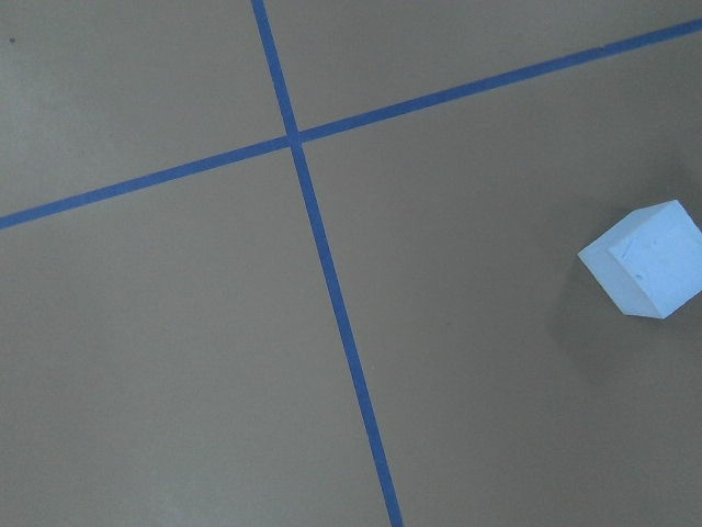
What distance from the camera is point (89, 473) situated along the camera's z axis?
0.427 metres

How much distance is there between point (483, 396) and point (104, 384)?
316mm

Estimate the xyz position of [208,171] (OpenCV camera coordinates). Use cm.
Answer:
(-12.0, -7.9, 42.9)

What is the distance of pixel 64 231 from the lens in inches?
16.99

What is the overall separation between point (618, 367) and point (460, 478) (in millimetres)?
158

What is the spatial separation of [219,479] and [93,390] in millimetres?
130

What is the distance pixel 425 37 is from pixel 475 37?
0.138ft

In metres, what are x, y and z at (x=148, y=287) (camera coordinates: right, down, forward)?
(-0.170, 0.018, 0.428)

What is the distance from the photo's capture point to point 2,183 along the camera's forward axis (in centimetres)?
43.4

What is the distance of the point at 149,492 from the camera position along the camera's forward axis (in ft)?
1.395

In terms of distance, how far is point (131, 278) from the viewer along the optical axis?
42.9cm

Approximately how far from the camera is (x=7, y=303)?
0.432 metres

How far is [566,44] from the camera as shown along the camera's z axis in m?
0.423

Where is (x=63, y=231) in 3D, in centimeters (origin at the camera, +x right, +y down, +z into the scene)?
(-24.4, -2.9, 43.1)

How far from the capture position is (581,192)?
0.420 meters

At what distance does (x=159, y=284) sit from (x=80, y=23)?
0.235m

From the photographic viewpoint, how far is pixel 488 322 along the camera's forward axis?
42.0cm

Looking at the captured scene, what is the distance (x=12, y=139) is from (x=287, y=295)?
0.272 meters
